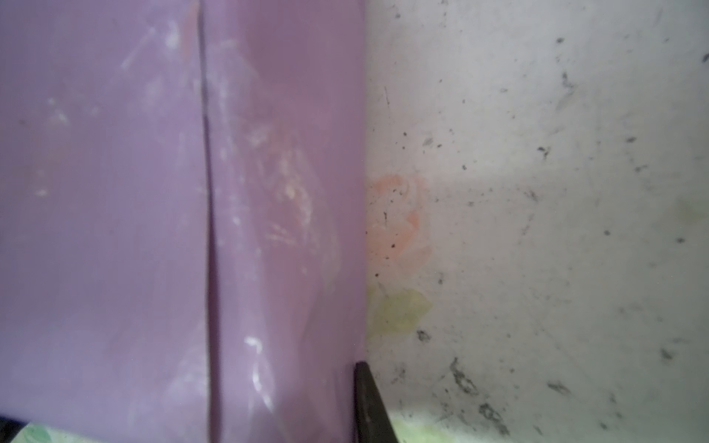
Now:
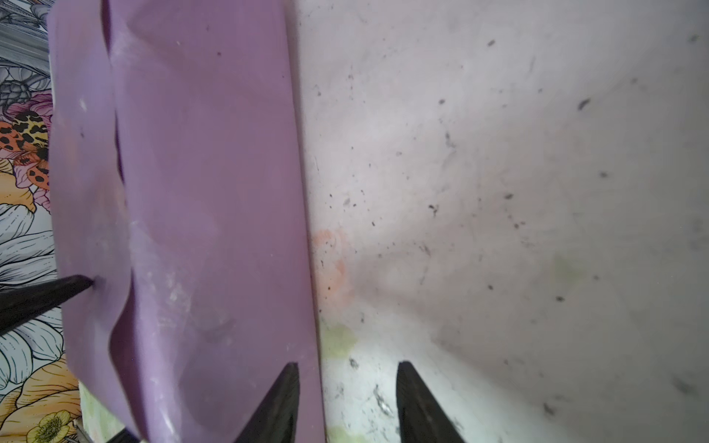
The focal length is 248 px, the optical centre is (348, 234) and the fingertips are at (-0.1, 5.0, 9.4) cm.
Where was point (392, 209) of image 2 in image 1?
[490, 151]
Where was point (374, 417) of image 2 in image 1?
[450, 399]
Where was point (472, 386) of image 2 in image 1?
[581, 342]
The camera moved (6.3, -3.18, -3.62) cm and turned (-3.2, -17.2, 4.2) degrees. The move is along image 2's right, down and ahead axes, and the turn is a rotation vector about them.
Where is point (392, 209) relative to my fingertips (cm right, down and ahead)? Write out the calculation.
Same point in image 1: (490, 151)
Lens distortion: small
Corrected for the turn = (490, 151) rotated by (3.2, 17.2, -4.2) degrees = (610, 93)
Shift in x = 610 - 392 = 218 px
Pixels from centre = 610 - 348 = 262 px
Depth = (focal length * move right - pixels from centre * move ahead) / shift = (248 * 6.3 - 262 * (-3.62)) / 218 = (1562.4 - (-948.44)) / 218 = 2510.84 / 218 = 11.5 cm
Right of the camera = (x - centre x) * depth / focal length = (392 - 348) * 11.5 / 248 = 2.0 cm
Down from the camera = (y - centre y) * depth / focal length = (209 - 234) * 11.5 / 248 = -1.2 cm
From the fingertips = (right, down, depth) - fingertips = (2.0, -1.2, 11.5) - (-0.1, 5.0, 9.4) = (2.1, -6.2, 2.1) cm
Between the fingers? no
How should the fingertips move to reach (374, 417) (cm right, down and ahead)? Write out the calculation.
Same point in image 1: (450, 399)
Lens distortion: small
Corrected for the turn = (450, 399) rotated by (3.2, 17.2, -4.2) degrees = (561, 398)
Shift in x = 561 - 374 = 187 px
Pixels from centre = 561 - 348 = 213 px
Depth = (focal length * move right - pixels from centre * move ahead) / shift = (248 * 6.3 - 213 * (-3.62)) / 187 = (1562.4 - (-771.06)) / 187 = 2333.46 / 187 = 12.5 cm
Right of the camera: about 1.4 cm
Down from the camera: about 8.6 cm
From the fingertips = (right, down, depth) - fingertips = (1.4, 8.6, 12.5) - (-0.1, 5.0, 9.4) = (1.5, 3.6, 3.1) cm
Between the fingers? no
